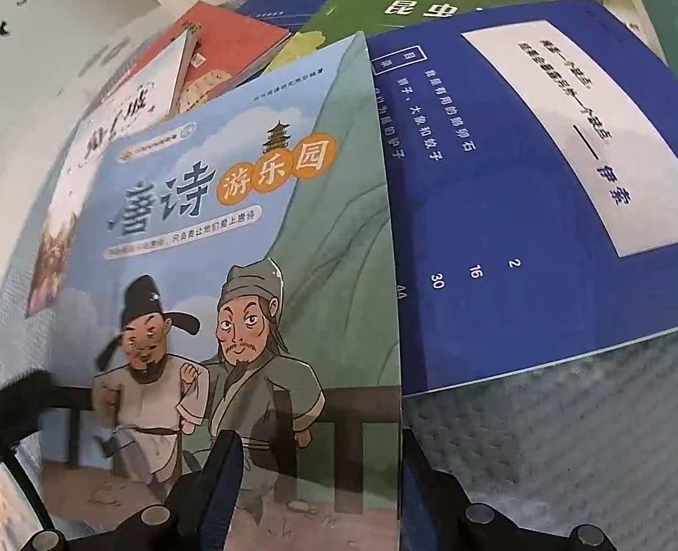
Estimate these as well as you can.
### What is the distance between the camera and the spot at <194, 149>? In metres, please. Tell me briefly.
0.184 meters or so.

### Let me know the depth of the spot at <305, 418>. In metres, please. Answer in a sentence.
I'd estimate 0.120 meters.

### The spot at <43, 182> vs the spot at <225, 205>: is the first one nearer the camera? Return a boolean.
false

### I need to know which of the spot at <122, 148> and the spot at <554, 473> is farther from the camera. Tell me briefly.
The spot at <122, 148>, by depth.

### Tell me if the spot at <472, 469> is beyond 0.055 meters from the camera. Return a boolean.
true

